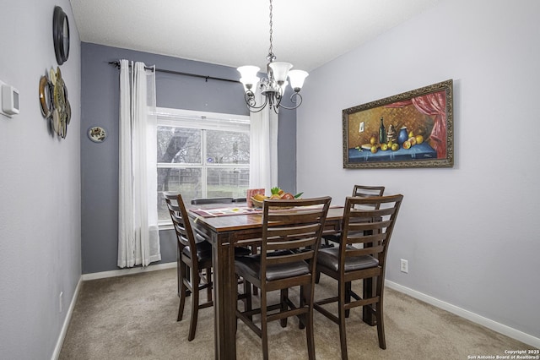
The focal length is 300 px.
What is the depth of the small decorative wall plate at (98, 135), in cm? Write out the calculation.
Edges: (87, 134), (106, 134)
Actual span: about 21.5 cm
Span in the image = 106 - 87 = 19 px
Distance from the camera = focal length * actual span / span in the image = 300 * 21.5 / 19 = 339.5 cm
